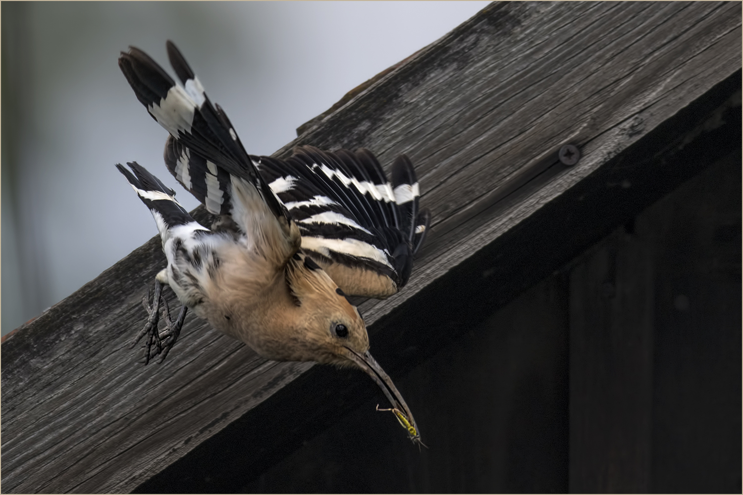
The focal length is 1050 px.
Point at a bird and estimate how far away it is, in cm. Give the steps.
Position in the image: (270, 233)
Endpoints: (119, 64), (422, 444)
Size in pixels = √((422 - 119)² + (444 - 64)²) = 486 px
Physical size ≈ 24.0 cm
Distance from the camera = focal length × physical size / size in pixels = 1050 × 24.0 / 486 = 51.9 cm
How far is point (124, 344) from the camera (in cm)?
58.4
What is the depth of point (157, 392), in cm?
59.4
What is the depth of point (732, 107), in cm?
63.2
